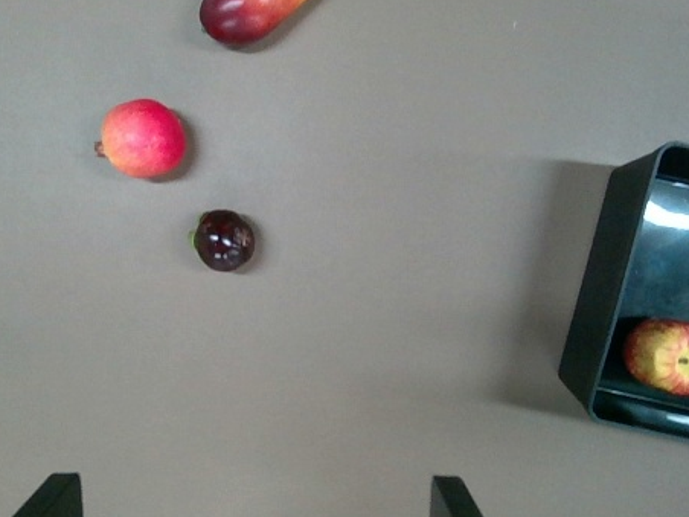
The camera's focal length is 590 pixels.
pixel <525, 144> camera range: 0.60 m
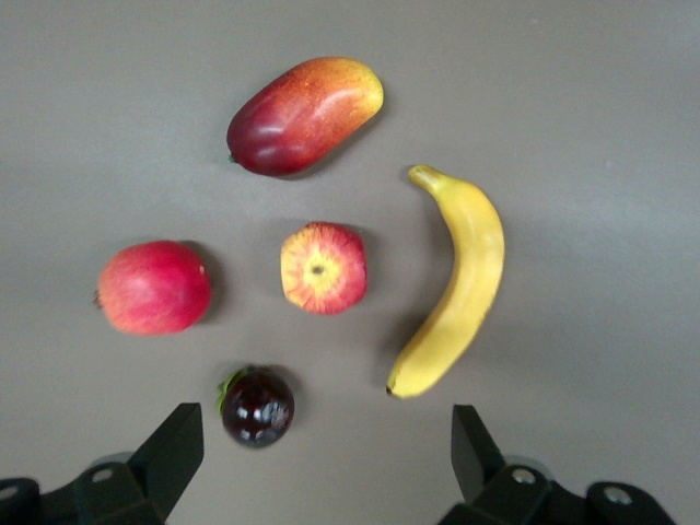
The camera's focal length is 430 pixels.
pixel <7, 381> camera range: 0.38 m
